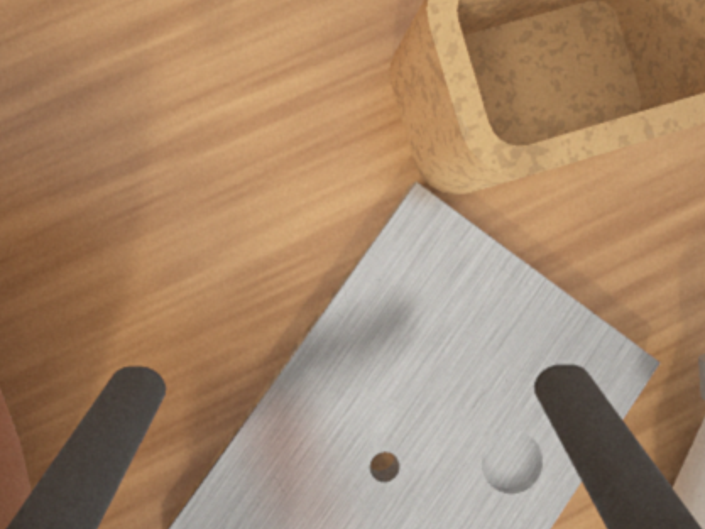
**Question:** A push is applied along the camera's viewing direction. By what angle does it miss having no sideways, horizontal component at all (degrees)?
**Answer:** Roughly 7 deg

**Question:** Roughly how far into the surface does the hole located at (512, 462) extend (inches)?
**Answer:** Roughly 0.2 inches

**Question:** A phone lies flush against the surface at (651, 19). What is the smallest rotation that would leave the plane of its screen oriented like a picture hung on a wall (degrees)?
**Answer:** Roughly 0 deg

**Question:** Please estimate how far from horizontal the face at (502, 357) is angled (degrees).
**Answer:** Roughly 0 deg

